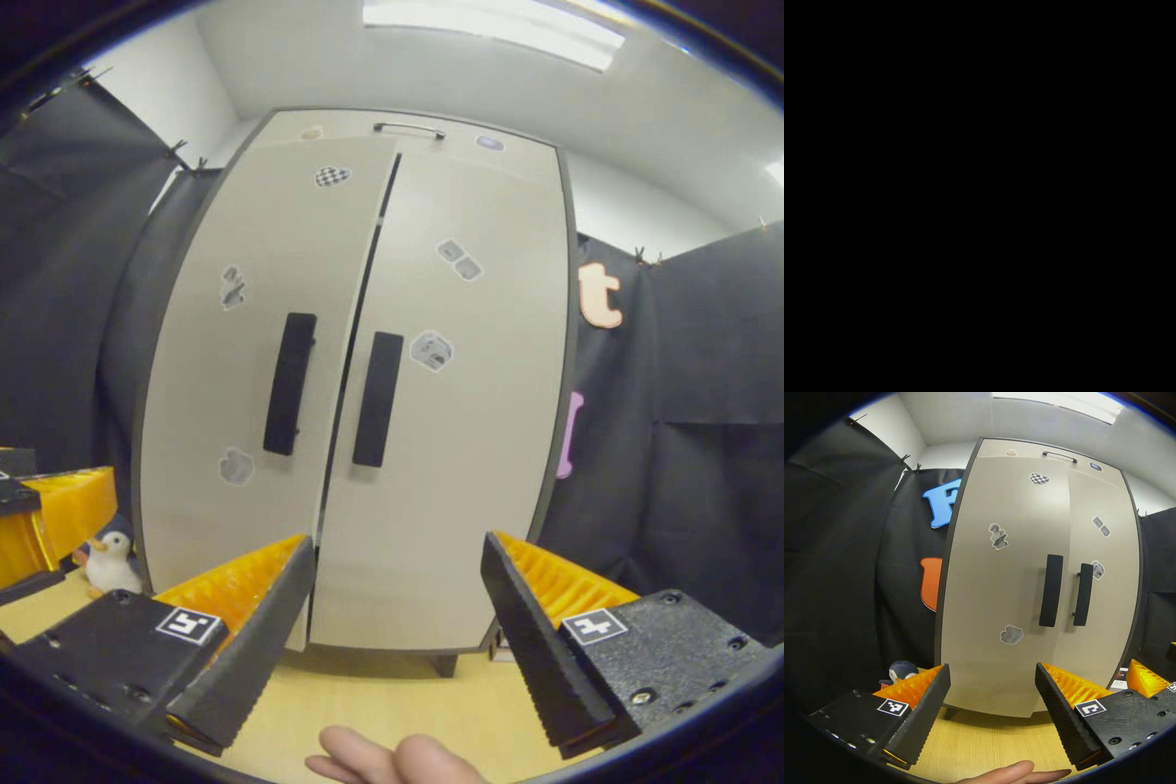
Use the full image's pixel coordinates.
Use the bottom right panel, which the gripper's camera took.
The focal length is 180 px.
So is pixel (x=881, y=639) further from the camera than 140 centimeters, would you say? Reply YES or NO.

NO.

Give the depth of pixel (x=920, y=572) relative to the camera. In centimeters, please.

89 centimeters.

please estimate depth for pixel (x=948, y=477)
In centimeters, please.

83 centimeters.

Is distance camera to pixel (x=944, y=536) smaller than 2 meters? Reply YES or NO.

YES.

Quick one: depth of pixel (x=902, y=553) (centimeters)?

85 centimeters.

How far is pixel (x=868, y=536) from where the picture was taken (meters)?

0.69 meters.

